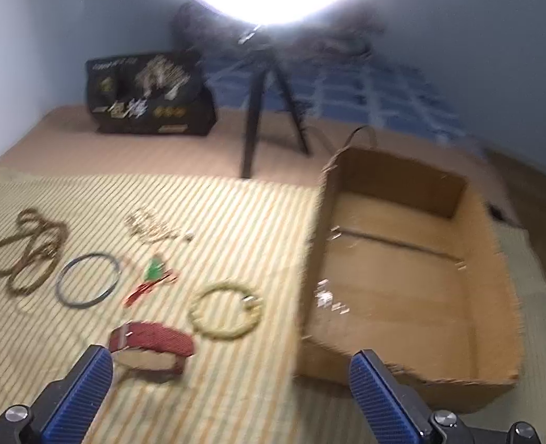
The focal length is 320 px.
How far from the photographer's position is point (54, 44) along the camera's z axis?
566 millimetres

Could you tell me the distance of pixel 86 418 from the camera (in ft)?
0.228

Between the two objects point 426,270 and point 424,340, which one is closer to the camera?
point 424,340

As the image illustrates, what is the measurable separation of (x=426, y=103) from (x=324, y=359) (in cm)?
92.8

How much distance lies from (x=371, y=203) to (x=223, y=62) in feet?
2.941

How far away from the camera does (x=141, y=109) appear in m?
0.496

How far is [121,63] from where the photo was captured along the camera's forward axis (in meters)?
0.459

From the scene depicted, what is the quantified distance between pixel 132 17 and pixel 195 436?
111.4cm

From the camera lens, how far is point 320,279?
28.2 centimetres

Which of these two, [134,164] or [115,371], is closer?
[115,371]

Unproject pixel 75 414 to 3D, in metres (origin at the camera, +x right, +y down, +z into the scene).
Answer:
(-0.053, 0.052, 0.064)

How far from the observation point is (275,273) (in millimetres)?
291

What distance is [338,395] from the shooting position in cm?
20.5

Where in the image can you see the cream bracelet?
(226,311)

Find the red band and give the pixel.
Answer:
(153, 340)

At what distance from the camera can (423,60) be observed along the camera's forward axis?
1.357 meters

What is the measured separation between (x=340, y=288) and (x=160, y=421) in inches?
7.23

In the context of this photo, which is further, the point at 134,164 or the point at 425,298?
the point at 134,164

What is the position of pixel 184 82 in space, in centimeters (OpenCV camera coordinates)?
(-13.2, -22.6, 46.5)

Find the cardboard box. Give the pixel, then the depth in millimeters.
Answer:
[409, 272], 295 millimeters
